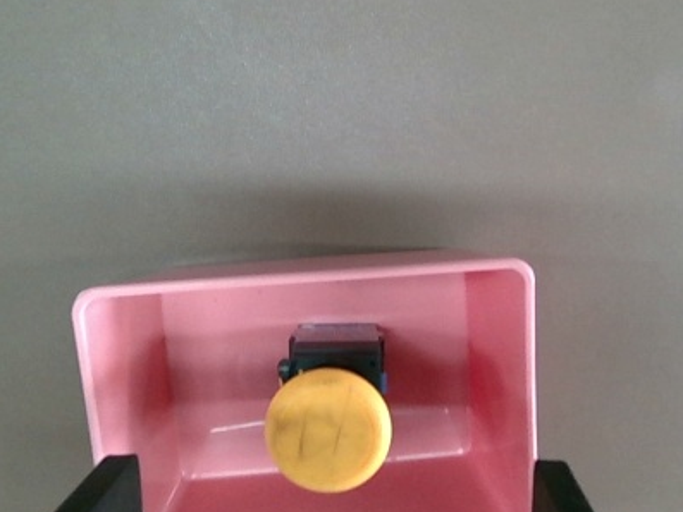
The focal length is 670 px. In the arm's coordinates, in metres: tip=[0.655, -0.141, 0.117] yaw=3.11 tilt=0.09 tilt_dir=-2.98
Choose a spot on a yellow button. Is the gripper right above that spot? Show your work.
Yellow button: at (326, 428)
Where the gripper would land: (338, 420)
Gap right in the picture: about -0.003 m
Gap up in the picture: about -0.003 m
Picture right, in the arm's axes = (cos(yaw), sin(yaw)) = (cos(3.11), sin(3.11)) = (-1.000, 0.032)
Picture up, in the arm's axes = (-sin(yaw), cos(yaw)) = (-0.032, -1.000)
Move = gap right * picture right + gap up * picture up = -0.003 * (-1.000, 0.032) + (-0.003) * (-0.032, -1.000) = (0.003, 0.003) m
Goal = tip + move = (0.655, -0.141) + (0.003, 0.003) = (0.658, -0.138) m
Distance to move = sqrt(0.003^2 + 0.003^2) = 0.004 m
Lined up (within 0.02 m)? 0.004 < 0.02, so yes
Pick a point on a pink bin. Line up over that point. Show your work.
Pink bin: at (181, 347)
Where the gripper would land: (338, 420)
Gap right in the picture: about -0.063 m
Gap up in the picture: about 0.002 m
Picture right, in the arm's axes = (cos(yaw), sin(yaw)) = (cos(3.11), sin(3.11)) = (-1.000, 0.032)
Picture up, in the arm's axes = (-sin(yaw), cos(yaw)) = (-0.032, -1.000)
Move = gap right * picture right + gap up * picture up = -0.063 * (-1.000, 0.032) + 0.002 * (-0.032, -1.000) = (0.063, -0.004) m
Goal = tip + move = (0.655, -0.141) + (0.063, -0.004) = (0.718, -0.145) m
Distance to move = sqrt(0.063^2 + (-0.004)^2) = 0.063 m
Lined up to begin with (within 0.02 m)? 0.063 >= 0.02, so no
